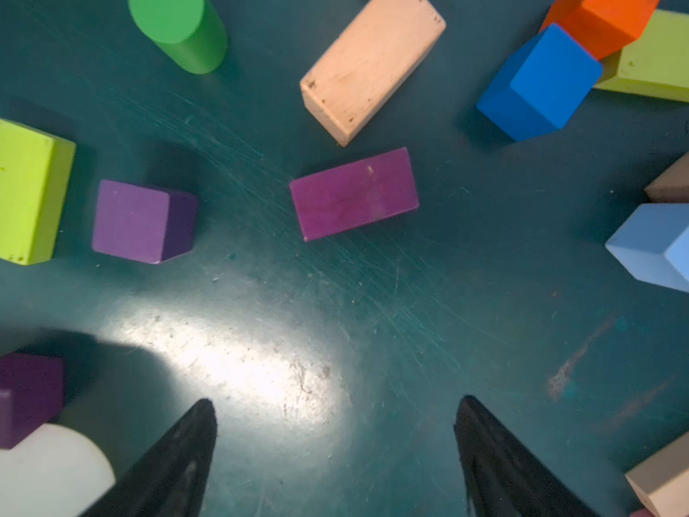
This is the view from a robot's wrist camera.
> to point at the tan block how must the gripper move in left right and up down
right: 1.6 cm and up: 9.6 cm
> How deep is the tan block relative to the fingertips, in the gripper's pointing direction?
approximately 7.9 cm
